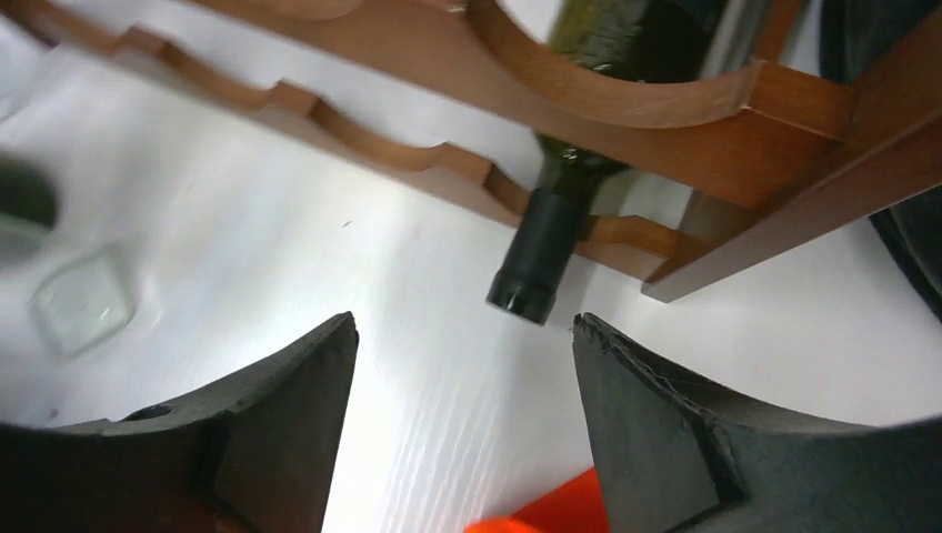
[request] How deep is the wine rack at (799, 150) relative to the fingertips, in the gripper's pointing direction?
[reply] 10 mm
[request] Along the gripper's axis, how far is the dark green bottle at (632, 39) ahead of the jaws?
[reply] 119 mm
